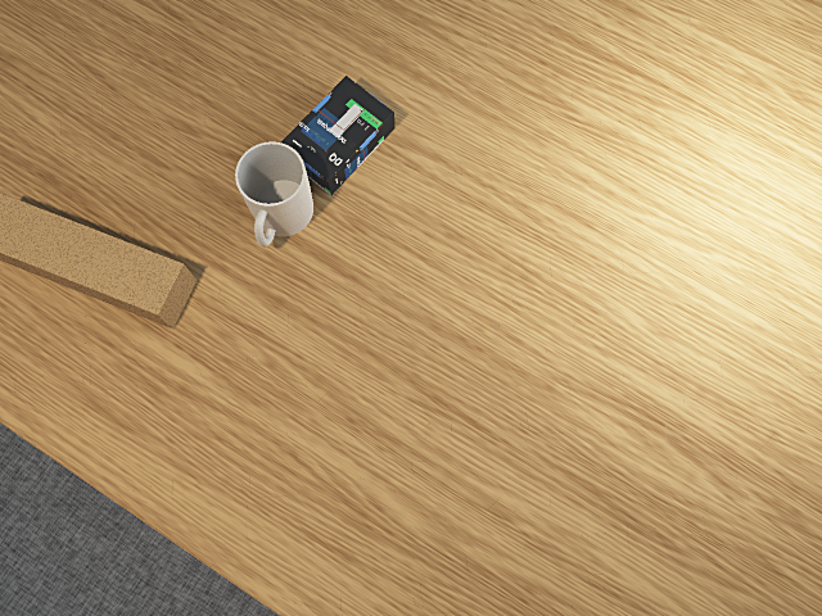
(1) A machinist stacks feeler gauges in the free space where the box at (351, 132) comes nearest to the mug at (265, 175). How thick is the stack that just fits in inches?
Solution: 0.5
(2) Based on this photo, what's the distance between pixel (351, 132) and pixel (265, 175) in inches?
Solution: 4.5
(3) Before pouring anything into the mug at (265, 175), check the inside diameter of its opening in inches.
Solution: 2.8
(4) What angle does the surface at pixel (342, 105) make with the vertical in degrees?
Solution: 90
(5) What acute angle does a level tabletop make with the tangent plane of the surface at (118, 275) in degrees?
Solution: 0
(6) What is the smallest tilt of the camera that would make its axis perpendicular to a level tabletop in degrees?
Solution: 16
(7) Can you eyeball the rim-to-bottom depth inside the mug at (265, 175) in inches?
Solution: 3.6
